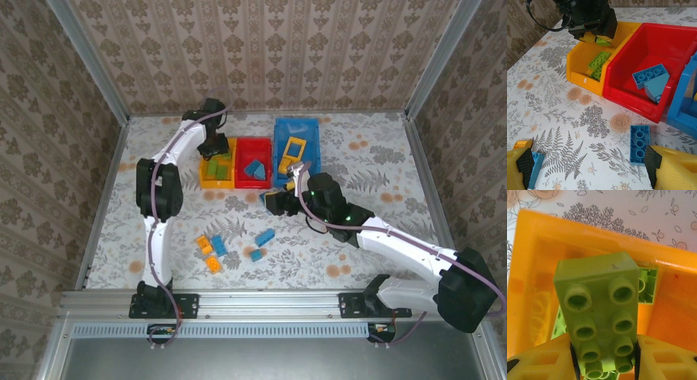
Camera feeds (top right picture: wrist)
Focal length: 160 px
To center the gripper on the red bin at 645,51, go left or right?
For the red bin at 645,51, it's right.
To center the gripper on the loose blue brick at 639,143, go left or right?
For the loose blue brick at 639,143, it's right.
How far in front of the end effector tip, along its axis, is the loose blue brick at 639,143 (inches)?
Looks like 5.0 in.
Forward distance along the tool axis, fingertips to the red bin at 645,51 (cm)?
30.3 cm.
